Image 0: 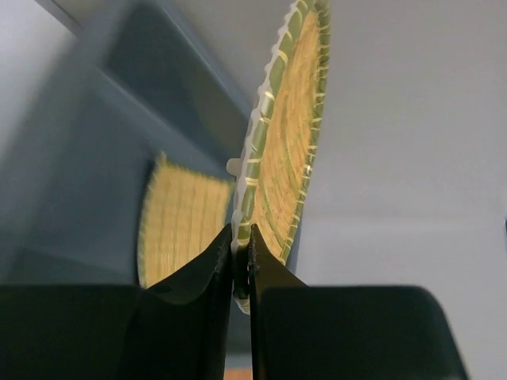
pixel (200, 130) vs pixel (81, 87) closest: pixel (81, 87)
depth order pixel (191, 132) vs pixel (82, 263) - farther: pixel (191, 132)
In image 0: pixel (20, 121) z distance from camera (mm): 332
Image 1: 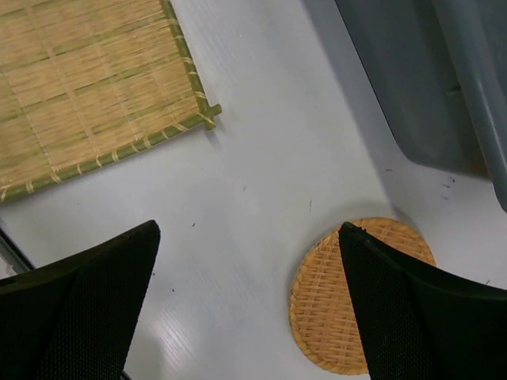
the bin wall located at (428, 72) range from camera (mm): 223
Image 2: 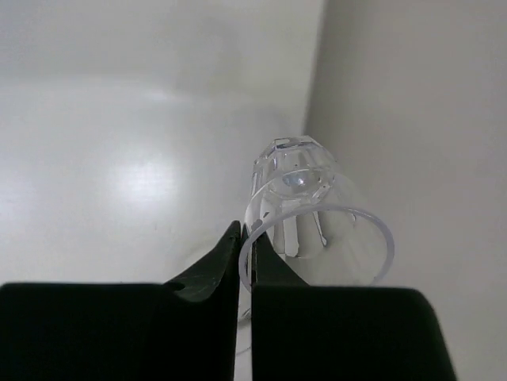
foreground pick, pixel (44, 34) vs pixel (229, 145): pixel (44, 34)
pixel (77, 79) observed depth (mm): 184
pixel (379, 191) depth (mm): 257
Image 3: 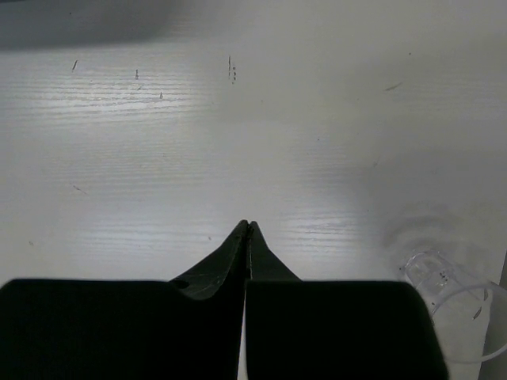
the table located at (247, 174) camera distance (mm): 252
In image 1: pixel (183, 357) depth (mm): 313
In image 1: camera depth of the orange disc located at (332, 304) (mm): 330
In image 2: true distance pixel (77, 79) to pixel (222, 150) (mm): 110
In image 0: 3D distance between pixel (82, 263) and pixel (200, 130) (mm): 267
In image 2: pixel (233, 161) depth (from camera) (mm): 261
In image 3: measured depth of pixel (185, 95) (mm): 236
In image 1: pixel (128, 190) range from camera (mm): 280
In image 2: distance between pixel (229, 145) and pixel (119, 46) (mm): 103
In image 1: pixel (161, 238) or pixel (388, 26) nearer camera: pixel (388, 26)
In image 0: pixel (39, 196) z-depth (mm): 347
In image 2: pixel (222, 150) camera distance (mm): 252
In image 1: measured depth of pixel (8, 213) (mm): 261
